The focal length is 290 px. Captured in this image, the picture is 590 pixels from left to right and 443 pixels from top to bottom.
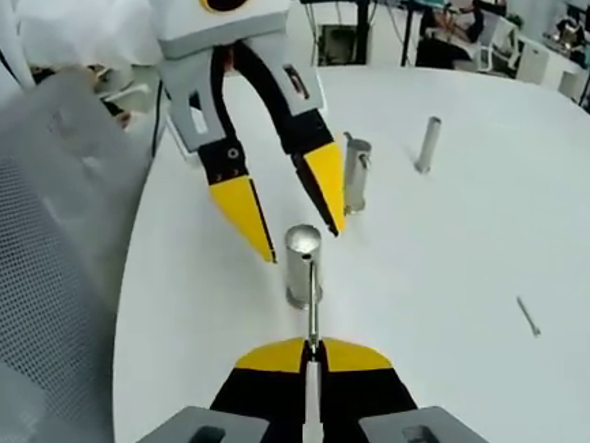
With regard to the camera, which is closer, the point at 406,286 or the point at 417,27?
the point at 406,286

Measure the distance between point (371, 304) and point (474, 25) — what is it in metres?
2.500

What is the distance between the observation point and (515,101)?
474mm

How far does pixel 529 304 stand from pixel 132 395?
0.307m

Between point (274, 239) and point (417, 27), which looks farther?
point (417, 27)

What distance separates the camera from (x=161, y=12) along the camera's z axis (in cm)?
10.2

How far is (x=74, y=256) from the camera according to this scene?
7.49 inches

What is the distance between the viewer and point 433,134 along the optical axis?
25.3cm

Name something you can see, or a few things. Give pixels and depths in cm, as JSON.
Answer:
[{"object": "metal pin", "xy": [304, 265], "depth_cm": 15.0}]

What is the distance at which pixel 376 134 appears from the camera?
1.133ft

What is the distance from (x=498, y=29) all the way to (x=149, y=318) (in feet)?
11.153

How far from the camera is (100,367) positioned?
6.69 inches

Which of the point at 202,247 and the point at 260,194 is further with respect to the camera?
the point at 260,194

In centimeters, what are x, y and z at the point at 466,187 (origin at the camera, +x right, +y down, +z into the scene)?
(18.6, -3.6, 27.3)

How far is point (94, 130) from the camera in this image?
0.246 meters

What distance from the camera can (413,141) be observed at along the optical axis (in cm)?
33.5

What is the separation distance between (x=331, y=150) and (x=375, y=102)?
12.59 inches

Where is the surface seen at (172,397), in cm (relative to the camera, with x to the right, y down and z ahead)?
(-7.8, 11.3, 14.8)
